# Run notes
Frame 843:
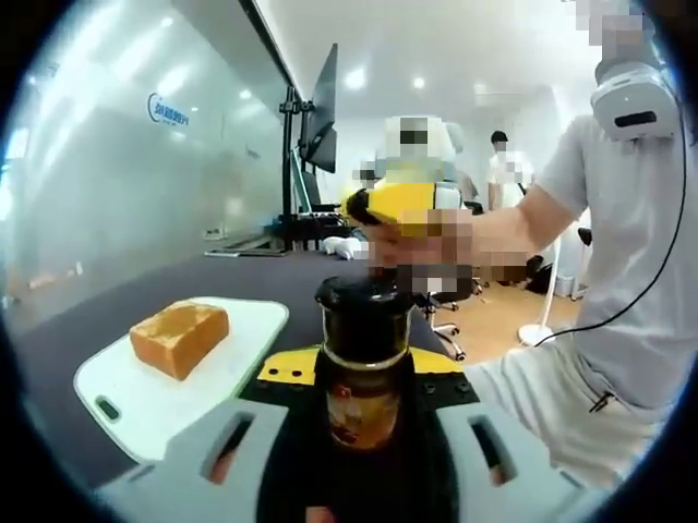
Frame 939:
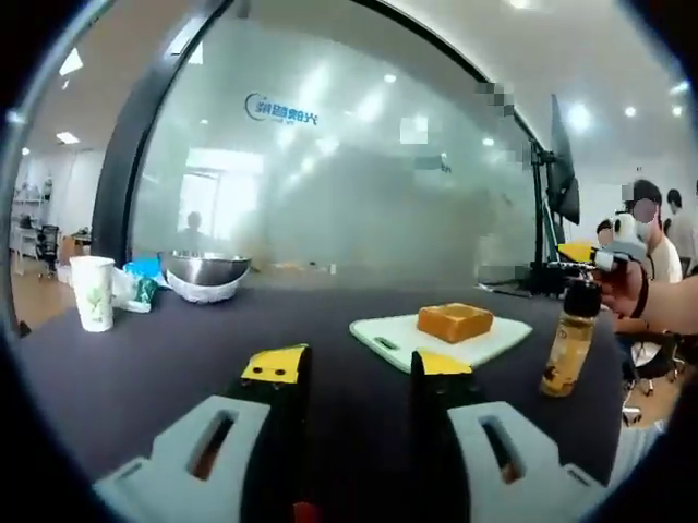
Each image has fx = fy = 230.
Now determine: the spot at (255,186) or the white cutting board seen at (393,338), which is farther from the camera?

spot at (255,186)

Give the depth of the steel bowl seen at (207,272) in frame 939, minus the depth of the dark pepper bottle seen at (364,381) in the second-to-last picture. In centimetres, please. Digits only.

23.3

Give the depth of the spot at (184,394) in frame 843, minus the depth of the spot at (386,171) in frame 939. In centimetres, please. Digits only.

-66.2

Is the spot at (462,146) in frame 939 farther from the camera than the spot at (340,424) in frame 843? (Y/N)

Y.

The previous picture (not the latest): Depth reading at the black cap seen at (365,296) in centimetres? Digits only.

8.1

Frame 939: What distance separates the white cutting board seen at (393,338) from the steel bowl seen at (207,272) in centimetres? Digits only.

29.7

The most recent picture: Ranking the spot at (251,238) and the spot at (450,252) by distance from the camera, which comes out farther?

spot at (450,252)

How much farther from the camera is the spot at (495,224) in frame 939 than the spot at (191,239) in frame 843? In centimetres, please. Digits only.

45.4

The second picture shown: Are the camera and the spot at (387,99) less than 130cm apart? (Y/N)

Y.

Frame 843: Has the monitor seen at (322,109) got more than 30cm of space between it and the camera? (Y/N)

Y.

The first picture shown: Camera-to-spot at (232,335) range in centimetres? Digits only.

22.1

